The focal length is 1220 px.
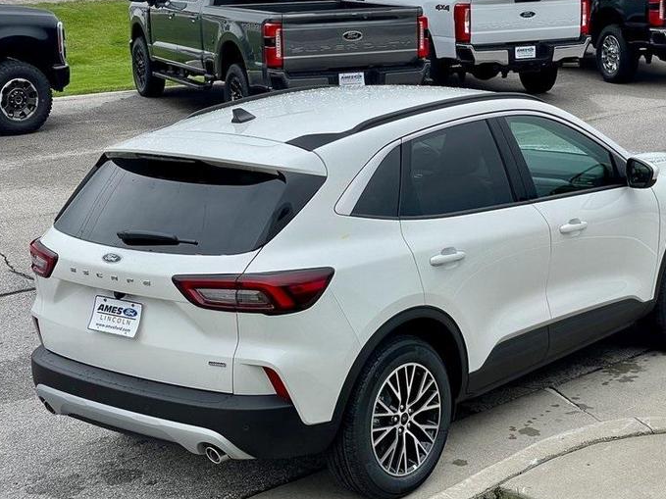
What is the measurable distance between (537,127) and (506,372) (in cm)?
127

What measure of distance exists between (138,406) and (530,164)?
228 centimetres

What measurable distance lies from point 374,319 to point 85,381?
1.22 m

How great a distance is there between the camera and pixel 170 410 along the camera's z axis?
476 centimetres

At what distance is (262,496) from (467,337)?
1123 mm

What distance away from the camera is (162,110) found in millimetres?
16685

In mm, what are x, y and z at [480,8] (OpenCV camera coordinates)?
(1894, -3108, 15593)

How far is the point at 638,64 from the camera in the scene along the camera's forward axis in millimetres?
18905

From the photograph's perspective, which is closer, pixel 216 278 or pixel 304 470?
pixel 216 278

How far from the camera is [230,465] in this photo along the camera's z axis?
18.5 ft

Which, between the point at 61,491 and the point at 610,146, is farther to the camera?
the point at 610,146

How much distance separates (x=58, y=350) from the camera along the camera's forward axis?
5241mm

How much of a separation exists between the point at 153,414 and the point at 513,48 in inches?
469

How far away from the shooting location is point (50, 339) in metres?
5.27

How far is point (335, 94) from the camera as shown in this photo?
6254 mm

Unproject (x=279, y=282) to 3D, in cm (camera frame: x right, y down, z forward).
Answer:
(-20, 13, 461)

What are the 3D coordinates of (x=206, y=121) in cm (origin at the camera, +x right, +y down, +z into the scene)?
(-59, -60, 568)

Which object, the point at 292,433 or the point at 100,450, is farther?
the point at 100,450

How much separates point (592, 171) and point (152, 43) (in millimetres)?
11836

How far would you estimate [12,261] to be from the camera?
9.31m

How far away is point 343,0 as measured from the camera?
1569cm
